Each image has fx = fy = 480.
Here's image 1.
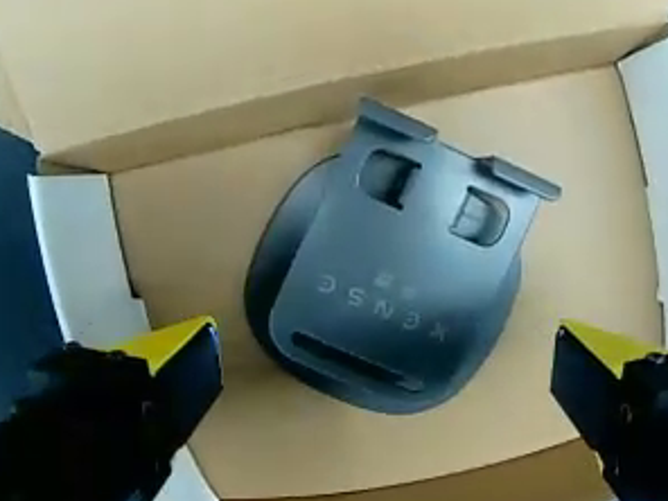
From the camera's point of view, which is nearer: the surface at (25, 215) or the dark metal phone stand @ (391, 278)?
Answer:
the dark metal phone stand @ (391, 278)
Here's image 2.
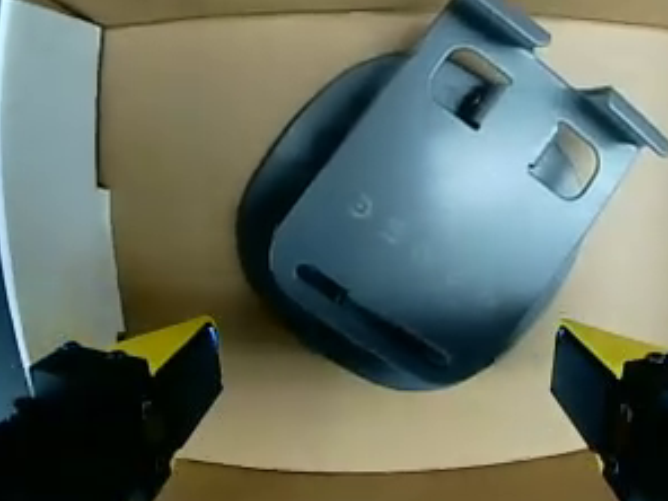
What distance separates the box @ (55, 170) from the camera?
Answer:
around 10.7 centimeters
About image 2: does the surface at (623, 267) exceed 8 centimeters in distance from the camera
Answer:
yes
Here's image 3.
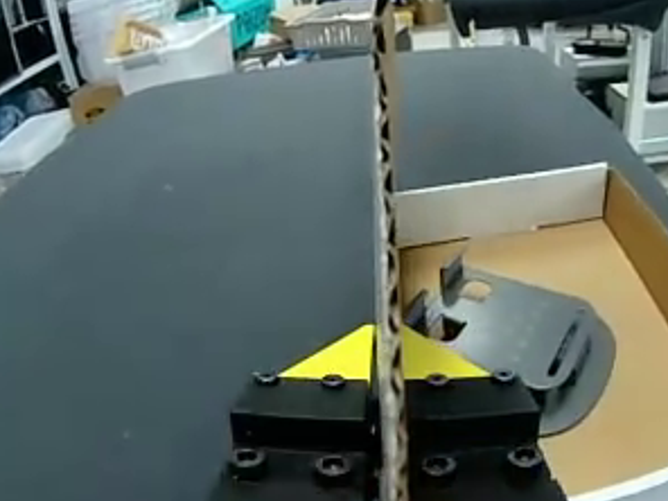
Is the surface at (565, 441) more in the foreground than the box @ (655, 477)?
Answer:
no
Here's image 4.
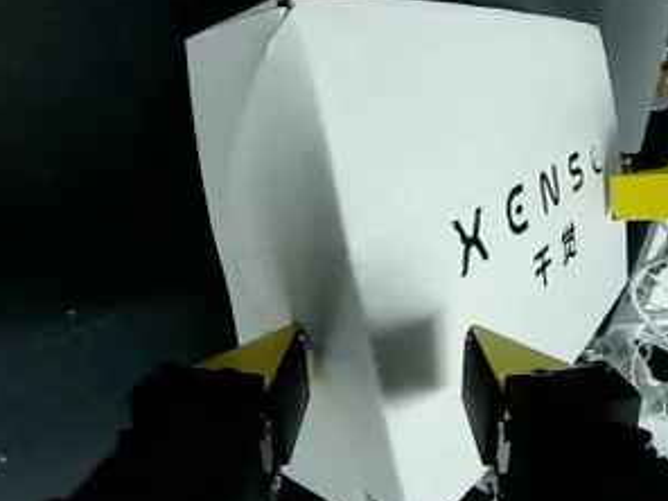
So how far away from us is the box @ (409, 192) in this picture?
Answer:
around 10.1 centimeters
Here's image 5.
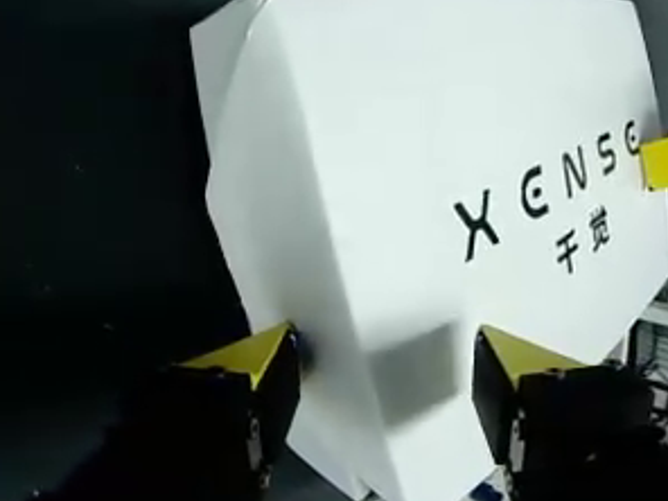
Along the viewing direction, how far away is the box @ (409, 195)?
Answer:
around 10.2 centimeters
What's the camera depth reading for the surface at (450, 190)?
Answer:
around 10.8 centimeters
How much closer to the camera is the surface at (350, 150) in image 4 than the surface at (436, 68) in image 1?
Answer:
2.1 centimeters
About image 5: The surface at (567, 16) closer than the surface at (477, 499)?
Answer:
yes
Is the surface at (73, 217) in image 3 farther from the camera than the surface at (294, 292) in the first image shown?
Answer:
yes
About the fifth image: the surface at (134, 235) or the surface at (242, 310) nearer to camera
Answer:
the surface at (134, 235)
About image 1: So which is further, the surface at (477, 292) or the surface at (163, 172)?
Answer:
the surface at (163, 172)
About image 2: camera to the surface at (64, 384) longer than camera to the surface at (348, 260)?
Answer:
no
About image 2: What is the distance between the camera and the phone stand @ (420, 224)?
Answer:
around 9.7 centimeters
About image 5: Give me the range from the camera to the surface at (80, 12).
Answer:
around 9.9 centimeters
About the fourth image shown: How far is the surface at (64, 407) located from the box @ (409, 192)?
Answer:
around 13.2 centimeters
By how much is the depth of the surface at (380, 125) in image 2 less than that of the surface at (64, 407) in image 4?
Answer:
4.4 centimeters
